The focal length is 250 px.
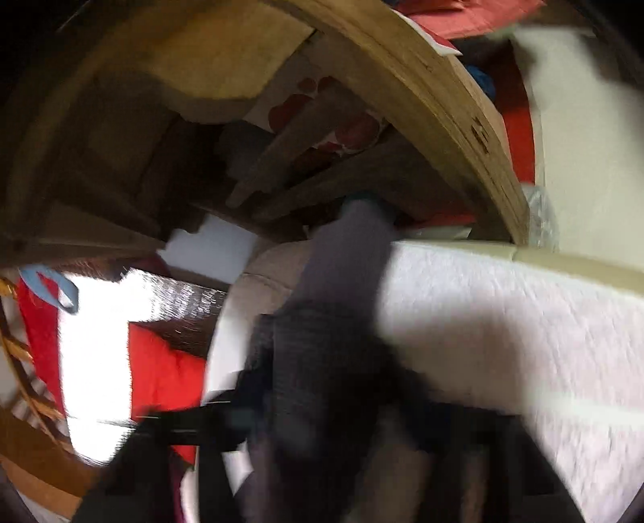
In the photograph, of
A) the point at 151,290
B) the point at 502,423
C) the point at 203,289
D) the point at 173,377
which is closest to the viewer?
the point at 502,423

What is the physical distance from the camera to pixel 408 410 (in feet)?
0.249

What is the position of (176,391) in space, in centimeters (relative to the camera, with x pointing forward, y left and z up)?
(55.7, 42.5, -30.7)

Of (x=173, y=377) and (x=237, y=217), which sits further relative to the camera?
(x=237, y=217)

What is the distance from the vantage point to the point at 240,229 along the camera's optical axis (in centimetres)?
83.4

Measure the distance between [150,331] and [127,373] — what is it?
186 mm

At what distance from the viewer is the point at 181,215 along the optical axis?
0.660 meters

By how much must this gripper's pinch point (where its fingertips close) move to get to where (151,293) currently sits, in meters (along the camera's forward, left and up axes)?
(0.532, 0.573, 0.002)

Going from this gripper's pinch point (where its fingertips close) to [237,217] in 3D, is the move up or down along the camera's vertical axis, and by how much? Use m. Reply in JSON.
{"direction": "up", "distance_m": 0.241}

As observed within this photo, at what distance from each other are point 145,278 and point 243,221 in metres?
0.381

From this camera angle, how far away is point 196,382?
1.878ft

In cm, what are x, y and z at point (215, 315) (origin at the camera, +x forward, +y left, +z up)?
(79.4, 38.4, -11.1)

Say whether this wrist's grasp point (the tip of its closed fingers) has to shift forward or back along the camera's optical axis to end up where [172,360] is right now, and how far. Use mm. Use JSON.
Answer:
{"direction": "forward", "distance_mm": 490}

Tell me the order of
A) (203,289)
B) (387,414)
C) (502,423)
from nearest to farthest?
(502,423), (387,414), (203,289)

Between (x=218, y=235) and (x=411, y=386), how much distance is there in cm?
84.6

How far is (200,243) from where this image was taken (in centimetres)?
76.5

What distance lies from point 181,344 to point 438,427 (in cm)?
88.0

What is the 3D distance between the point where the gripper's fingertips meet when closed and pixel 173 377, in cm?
66.1

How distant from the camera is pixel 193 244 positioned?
75.2cm

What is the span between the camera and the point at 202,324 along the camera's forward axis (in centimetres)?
76.9

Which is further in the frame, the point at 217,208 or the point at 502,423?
the point at 217,208

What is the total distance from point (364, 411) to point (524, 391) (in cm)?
7.1

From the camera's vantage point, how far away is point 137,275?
2.051 feet

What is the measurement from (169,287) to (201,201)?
300mm

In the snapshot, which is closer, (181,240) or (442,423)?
(442,423)

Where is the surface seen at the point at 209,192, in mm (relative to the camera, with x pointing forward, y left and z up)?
(642, 349, 272)

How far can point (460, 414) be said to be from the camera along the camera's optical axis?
6.3 cm
